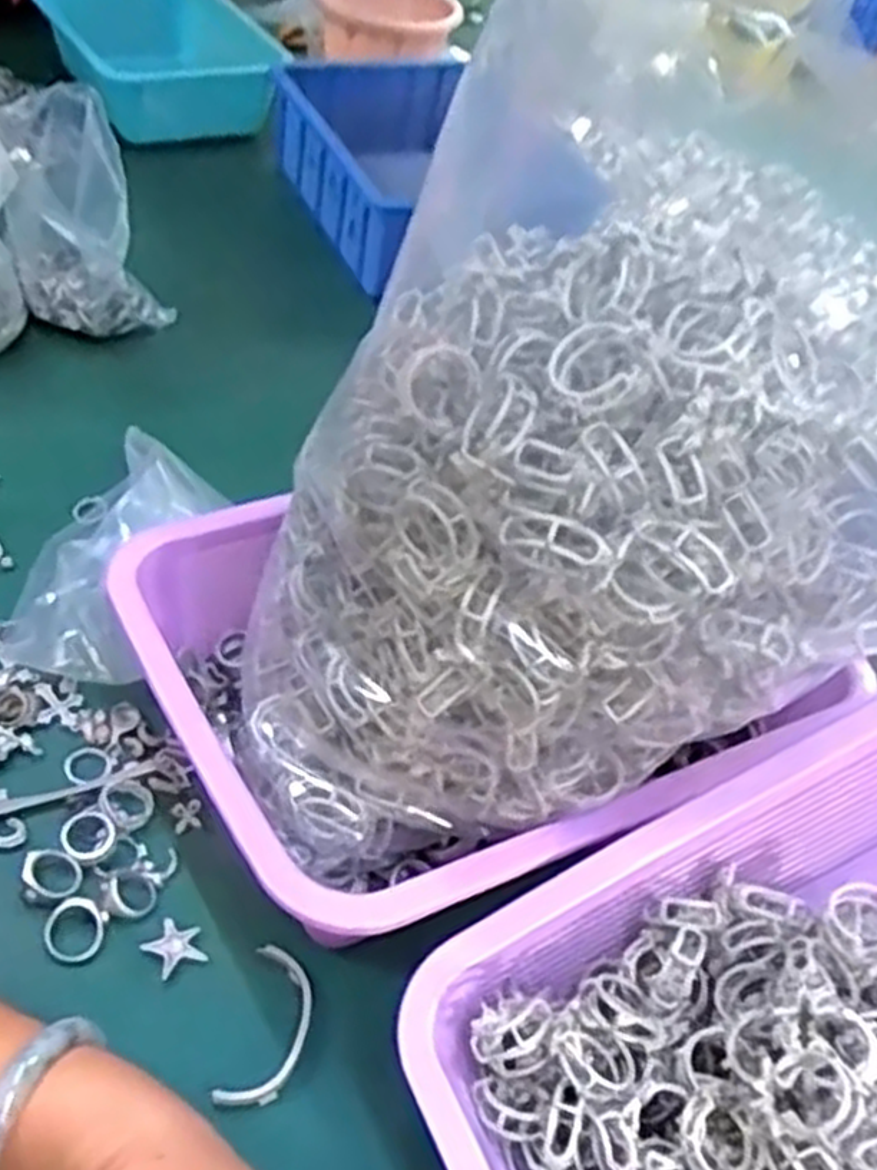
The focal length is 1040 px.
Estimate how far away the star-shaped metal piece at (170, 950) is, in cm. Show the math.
Endpoints: (142, 952), (199, 926)
True size ≈ 2.6 cm
Size in pixels = √((199 - 142)² + (952 - 926)²) = 63 px
Depth = focal length × true size / size in pixels = 1040 × 2.6 / 63 = 42.9 cm
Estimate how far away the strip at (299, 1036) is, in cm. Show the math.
Endpoints: (278, 946), (224, 1109)
True size ≈ 6.7 cm
Size in pixels = √((278 - 224)² + (1109 - 946)²) = 172 px
Depth = focal length × true size / size in pixels = 1040 × 6.7 / 172 = 40.5 cm
